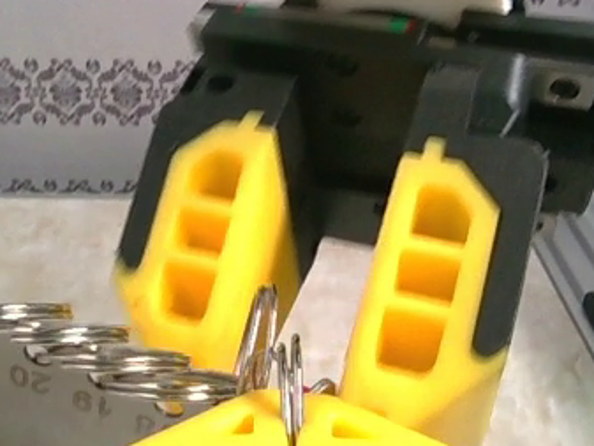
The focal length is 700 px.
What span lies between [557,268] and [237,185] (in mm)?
500

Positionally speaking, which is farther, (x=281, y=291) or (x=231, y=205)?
(x=281, y=291)

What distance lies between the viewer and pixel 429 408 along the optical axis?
4.50 inches

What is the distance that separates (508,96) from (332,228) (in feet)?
0.23

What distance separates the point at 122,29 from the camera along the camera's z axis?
63.7 centimetres

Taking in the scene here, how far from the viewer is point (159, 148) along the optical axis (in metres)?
0.14

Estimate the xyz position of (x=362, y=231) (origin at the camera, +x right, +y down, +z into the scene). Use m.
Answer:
(0.017, 0.002, 0.186)

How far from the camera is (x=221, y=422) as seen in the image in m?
0.08

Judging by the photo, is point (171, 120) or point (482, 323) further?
point (171, 120)

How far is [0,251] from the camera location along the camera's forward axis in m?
0.58

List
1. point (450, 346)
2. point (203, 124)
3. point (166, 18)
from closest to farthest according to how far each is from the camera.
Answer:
1. point (450, 346)
2. point (203, 124)
3. point (166, 18)

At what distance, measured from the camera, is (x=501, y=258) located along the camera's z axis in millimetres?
119

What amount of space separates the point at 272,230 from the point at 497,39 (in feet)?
0.20

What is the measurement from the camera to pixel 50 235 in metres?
0.60

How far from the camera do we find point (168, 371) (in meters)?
0.11

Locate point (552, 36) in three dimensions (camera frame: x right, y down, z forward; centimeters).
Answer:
(5.3, -3.9, 14.1)

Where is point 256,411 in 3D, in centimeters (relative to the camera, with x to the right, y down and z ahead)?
(-0.5, 2.3, 8.6)

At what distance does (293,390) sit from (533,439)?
398 millimetres

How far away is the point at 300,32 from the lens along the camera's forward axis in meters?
0.15

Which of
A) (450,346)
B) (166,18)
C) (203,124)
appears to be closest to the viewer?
(450,346)

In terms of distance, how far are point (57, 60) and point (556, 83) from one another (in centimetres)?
59.5

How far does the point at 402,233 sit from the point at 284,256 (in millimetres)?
42

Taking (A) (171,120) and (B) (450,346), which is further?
(A) (171,120)
